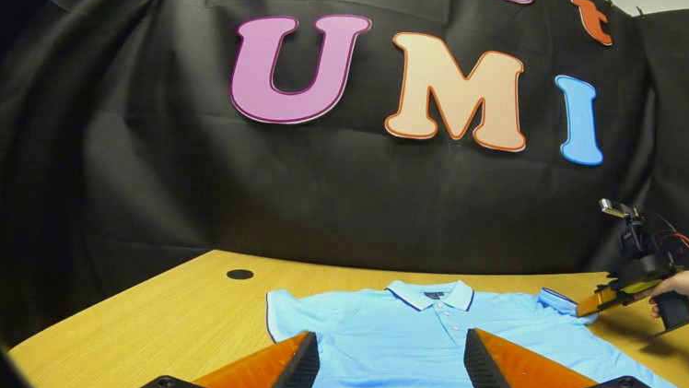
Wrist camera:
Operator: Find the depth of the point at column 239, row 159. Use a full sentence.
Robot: The point at column 239, row 159 sits 64.9 cm from the camera.
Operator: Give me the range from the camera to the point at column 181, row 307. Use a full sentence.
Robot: The point at column 181, row 307 lies at roughly 36.0 cm from the camera.
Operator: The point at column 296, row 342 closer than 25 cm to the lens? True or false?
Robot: true
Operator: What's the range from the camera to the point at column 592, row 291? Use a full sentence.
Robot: The point at column 592, row 291 appears at a camera distance of 45.6 cm.
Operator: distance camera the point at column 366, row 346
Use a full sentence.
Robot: Seen from the camera, the point at column 366, row 346 lies at a depth of 31.5 cm.
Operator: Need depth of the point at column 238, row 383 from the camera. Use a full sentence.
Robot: Along the camera's viewing axis, the point at column 238, row 383 is 8.7 cm out.
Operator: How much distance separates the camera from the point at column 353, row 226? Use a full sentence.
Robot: The camera is separated from the point at column 353, row 226 by 62.5 cm.
